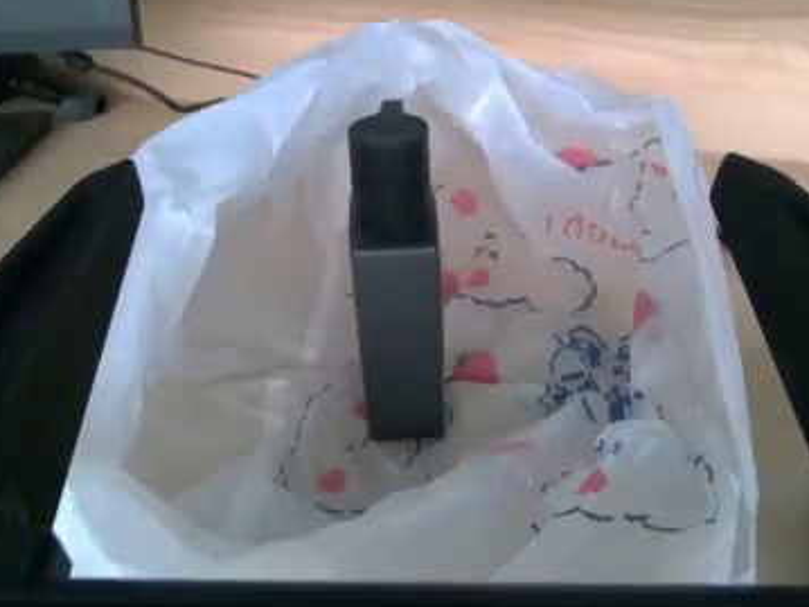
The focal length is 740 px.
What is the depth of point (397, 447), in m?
0.310
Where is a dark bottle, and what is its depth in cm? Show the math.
Position in the image: (395, 289)
Endpoints: (351, 274), (439, 267)
Size in the image = √((439 - 351)² + (274 - 267)²) = 88 px
True size ≈ 3.2 cm
Depth = focal length × true size / size in the image = 740 × 3.2 / 88 = 26.9 cm
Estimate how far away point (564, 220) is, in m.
0.379
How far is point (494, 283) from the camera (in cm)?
39.9
